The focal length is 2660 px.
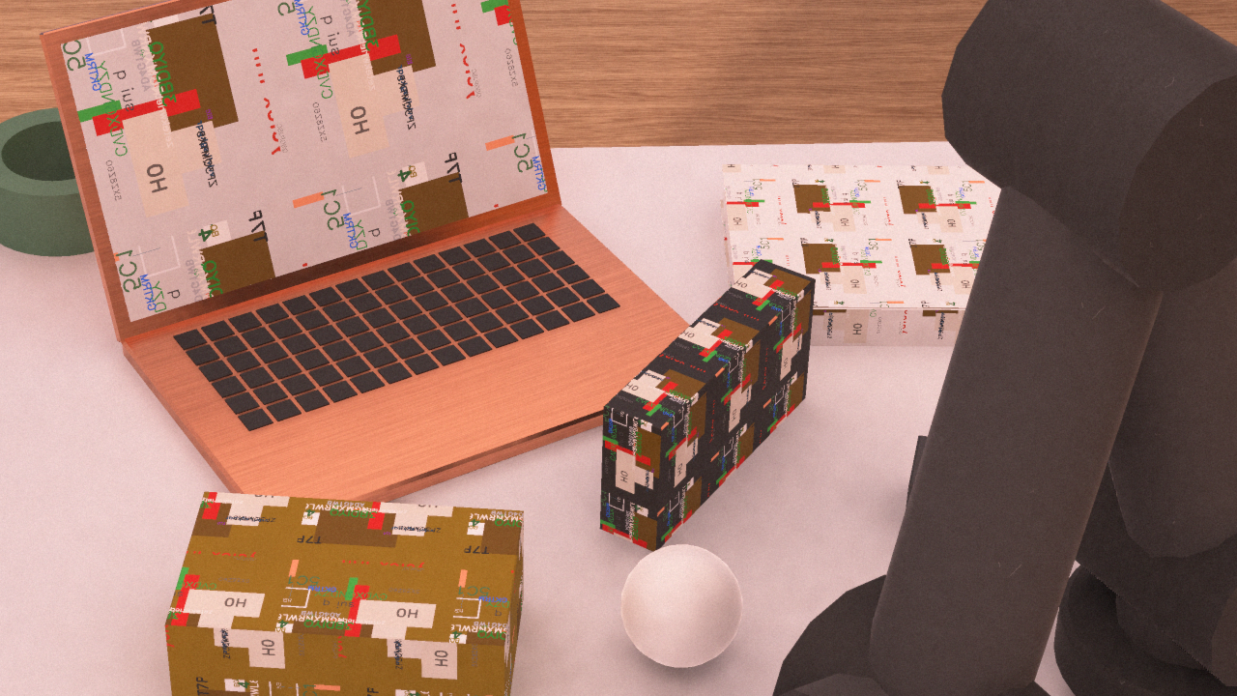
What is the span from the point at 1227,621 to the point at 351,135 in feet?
2.205

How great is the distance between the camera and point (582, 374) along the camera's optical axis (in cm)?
166.0

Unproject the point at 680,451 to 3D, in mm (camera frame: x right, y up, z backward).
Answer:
(36, -59, -1523)

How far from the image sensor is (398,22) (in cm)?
173.9

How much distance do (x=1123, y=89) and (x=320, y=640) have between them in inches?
20.37

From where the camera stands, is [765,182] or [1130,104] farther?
[765,182]

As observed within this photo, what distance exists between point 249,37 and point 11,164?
22.5cm

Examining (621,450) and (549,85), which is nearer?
(621,450)

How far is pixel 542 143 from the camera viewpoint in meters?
1.804

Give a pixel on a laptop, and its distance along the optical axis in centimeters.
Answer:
[343,239], 174.1 centimeters

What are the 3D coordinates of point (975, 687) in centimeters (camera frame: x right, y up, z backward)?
(17.2, -16.3, -128.2)

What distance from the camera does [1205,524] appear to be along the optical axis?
1.347 meters

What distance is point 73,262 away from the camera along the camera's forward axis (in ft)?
5.790

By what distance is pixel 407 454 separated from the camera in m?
1.590

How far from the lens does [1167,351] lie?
4.094ft

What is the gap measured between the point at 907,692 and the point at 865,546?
265 millimetres

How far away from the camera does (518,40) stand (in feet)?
5.854

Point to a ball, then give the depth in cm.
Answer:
(681, 606), 142.3 cm

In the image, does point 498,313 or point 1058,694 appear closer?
point 1058,694
